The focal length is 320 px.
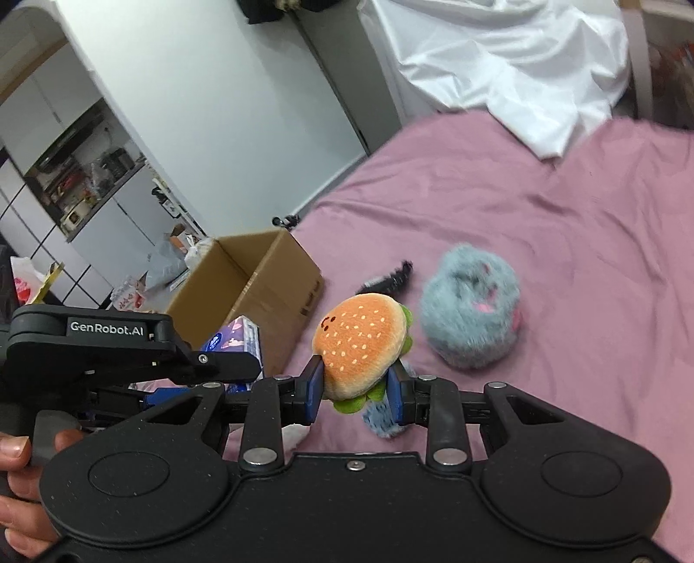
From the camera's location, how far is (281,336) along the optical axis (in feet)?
1.099

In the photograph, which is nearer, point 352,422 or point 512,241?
point 352,422

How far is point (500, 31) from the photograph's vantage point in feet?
1.760

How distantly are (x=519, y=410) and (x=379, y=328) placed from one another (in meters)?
0.068

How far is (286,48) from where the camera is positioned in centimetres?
120.5

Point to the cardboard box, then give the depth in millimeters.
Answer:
[277, 277], 333 millimeters

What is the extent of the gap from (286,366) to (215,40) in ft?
4.643

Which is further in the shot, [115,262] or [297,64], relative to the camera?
[115,262]

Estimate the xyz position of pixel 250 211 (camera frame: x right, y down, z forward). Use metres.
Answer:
(-0.481, -0.341, 1.400)

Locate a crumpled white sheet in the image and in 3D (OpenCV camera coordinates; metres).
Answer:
(498, 65), at (0.311, -0.483, 0.536)

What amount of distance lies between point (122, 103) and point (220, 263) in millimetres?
1091

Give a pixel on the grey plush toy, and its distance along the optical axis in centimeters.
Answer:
(470,305), 21.2 centimeters

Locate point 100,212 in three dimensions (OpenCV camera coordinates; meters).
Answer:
(-1.857, -0.532, 1.761)

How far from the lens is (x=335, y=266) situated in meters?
0.419

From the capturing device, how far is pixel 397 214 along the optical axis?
41.3 centimetres

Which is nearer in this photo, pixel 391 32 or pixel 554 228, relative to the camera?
pixel 554 228

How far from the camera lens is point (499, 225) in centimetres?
32.1

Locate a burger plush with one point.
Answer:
(362,341)

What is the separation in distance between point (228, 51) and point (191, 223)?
85.4 cm

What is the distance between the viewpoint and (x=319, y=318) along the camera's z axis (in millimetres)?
370

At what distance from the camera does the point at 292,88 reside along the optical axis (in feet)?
4.289
